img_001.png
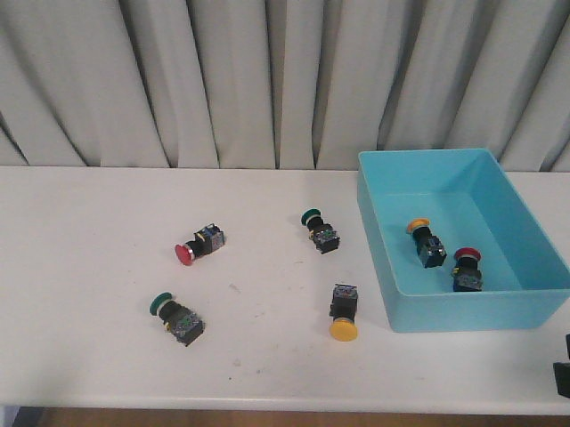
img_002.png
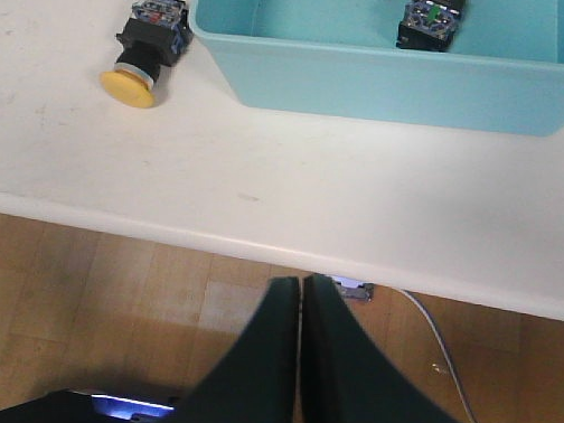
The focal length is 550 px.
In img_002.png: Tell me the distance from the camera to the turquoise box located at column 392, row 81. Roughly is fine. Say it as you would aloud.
thirty-one centimetres

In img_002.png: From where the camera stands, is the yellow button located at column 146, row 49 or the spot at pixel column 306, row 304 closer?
the spot at pixel column 306, row 304

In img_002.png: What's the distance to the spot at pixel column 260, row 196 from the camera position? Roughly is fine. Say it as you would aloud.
thirty-seven centimetres

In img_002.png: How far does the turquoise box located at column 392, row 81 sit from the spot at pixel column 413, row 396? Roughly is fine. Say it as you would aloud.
twenty-six centimetres

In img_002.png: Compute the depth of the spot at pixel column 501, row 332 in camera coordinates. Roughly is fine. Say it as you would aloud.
one hundred eleven centimetres

